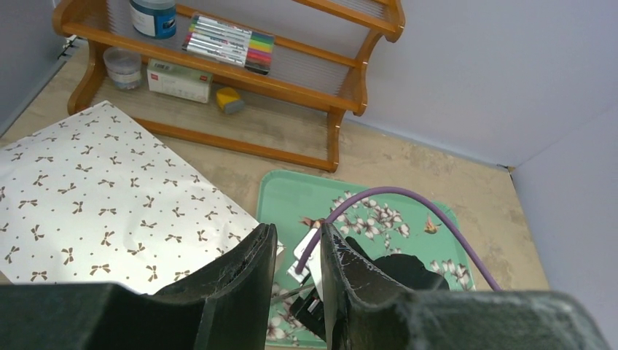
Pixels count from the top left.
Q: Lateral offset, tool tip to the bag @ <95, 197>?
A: Should be 0.245 m to the left.
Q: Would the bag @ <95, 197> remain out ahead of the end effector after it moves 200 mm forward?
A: No.
